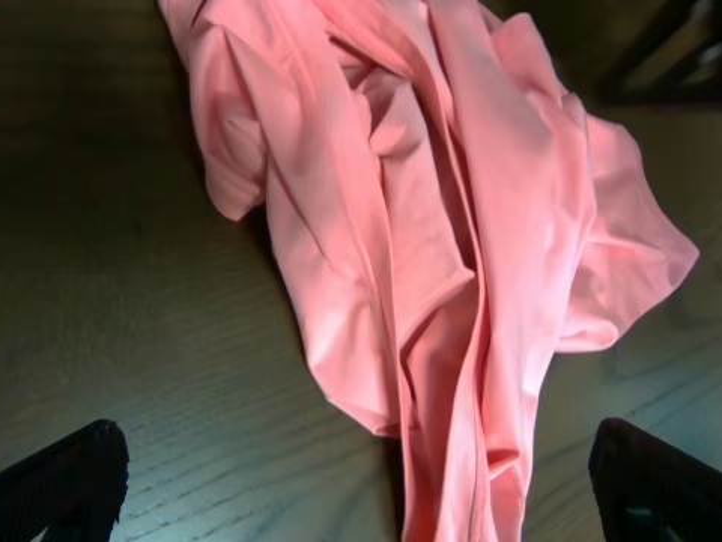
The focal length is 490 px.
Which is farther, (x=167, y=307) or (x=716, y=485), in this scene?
(x=167, y=307)

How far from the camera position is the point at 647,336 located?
37.2 centimetres

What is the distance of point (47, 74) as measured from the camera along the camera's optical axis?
8.09 inches

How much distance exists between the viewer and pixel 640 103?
0.25m

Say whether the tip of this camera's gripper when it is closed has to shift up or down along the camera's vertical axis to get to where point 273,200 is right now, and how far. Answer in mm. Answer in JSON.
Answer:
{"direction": "up", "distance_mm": 65}

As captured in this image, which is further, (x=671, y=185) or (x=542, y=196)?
(x=671, y=185)

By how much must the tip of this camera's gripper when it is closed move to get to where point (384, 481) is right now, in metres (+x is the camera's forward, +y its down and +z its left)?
(0.163, 0.077, -0.015)

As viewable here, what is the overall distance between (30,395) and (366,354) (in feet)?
0.47

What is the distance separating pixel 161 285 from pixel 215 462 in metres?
0.08

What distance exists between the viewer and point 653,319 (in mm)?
378

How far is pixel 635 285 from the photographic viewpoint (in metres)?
0.35

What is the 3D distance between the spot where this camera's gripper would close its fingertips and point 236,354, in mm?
146

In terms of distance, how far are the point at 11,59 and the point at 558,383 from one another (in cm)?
34.5

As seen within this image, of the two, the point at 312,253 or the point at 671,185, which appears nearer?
the point at 312,253

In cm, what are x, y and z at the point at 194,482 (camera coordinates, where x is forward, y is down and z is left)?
(21.5, 9.4, 7.4)

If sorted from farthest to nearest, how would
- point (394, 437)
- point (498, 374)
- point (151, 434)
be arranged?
point (394, 437) → point (498, 374) → point (151, 434)

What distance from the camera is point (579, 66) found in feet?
1.21

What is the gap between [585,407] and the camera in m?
0.33

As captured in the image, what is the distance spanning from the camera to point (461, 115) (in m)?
0.23

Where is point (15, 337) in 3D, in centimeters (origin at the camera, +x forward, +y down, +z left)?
(19.0, 2.7, 13.8)

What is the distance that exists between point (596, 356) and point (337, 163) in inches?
9.51

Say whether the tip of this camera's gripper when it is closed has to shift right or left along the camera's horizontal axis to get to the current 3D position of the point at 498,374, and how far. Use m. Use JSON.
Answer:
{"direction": "right", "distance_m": 0.069}

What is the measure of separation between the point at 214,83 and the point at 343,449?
0.19 metres

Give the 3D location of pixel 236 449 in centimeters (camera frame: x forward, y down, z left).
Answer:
(22.5, 8.3, 5.8)

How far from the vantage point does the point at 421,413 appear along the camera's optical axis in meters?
0.25

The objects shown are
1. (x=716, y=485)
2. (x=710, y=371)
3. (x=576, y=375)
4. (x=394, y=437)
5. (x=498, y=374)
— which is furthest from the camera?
(x=710, y=371)

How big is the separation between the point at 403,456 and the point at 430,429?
0.073 feet
